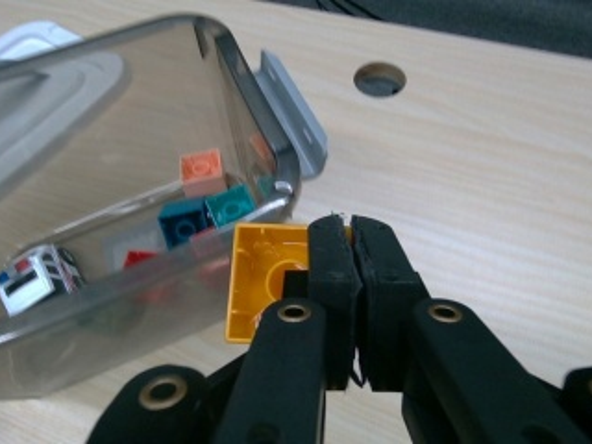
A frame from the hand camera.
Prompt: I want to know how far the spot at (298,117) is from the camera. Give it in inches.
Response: About 9 inches.

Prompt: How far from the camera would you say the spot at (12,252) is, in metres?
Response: Approximately 0.32 metres.

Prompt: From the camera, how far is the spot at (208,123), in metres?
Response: I'd estimate 0.30 metres.

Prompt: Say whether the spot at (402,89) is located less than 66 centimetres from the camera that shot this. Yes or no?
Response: Yes

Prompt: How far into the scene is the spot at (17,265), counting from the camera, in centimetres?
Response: The depth is 27 centimetres.

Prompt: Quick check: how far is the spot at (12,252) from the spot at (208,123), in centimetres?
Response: Approximately 19 centimetres.

